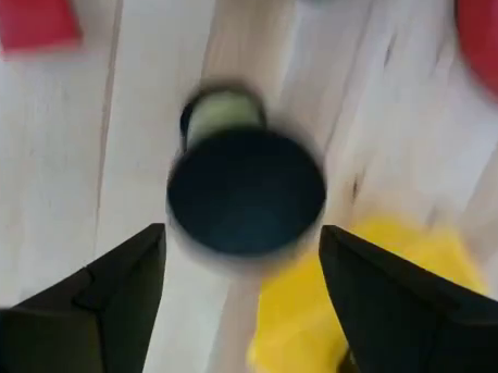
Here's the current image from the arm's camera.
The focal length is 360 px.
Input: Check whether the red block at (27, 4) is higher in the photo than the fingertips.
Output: yes
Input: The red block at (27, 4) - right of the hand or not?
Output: no
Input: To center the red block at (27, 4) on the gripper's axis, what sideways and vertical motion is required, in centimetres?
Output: 9.2 cm left, then 7.3 cm up
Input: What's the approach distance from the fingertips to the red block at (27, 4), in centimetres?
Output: 7.6 cm
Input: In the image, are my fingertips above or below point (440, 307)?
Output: above
